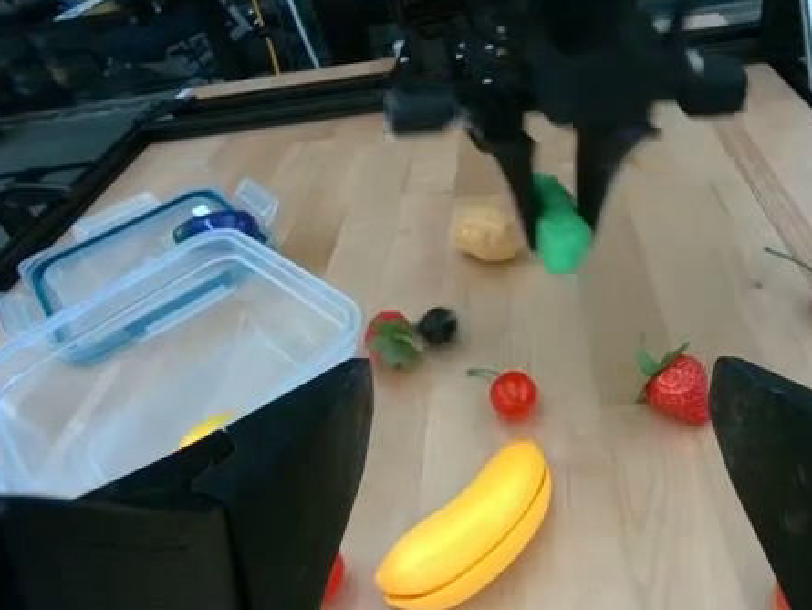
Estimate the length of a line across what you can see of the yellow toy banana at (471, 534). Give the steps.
Actual span ≈ 3.5 cm
Endpoints: (446, 506), (503, 570)
Span in pixels = √((503 - 446)² + (570 - 506)²) = 86 px
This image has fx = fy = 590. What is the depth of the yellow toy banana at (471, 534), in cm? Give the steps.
Distance = focal length · actual span / span in pixels = 590 · 3.5 / 86 = 24.0 cm
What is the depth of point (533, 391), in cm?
31.5
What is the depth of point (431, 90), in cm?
28.3
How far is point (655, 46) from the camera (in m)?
0.238
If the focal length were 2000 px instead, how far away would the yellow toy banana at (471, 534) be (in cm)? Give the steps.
Distance = focal length · actual span / span in pixels = 2000 · 3.5 / 86 = 81.4 cm
